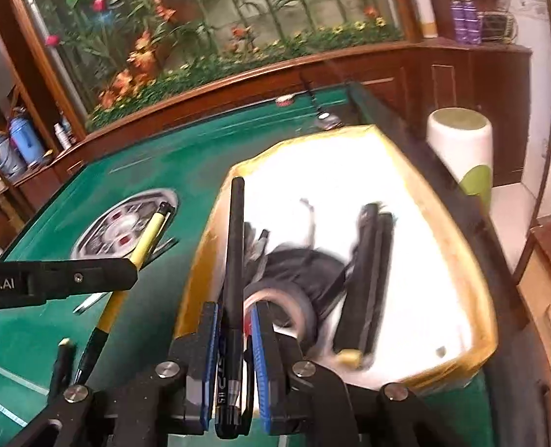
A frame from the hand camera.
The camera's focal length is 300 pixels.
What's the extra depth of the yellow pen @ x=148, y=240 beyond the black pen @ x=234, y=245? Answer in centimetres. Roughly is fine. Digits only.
4
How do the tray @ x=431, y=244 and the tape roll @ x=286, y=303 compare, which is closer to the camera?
tape roll
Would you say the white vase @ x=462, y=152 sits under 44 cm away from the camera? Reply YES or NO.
NO
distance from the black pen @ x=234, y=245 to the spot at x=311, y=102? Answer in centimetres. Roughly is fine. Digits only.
54
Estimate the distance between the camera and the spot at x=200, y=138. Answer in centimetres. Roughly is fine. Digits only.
61
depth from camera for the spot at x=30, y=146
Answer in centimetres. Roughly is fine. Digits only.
138
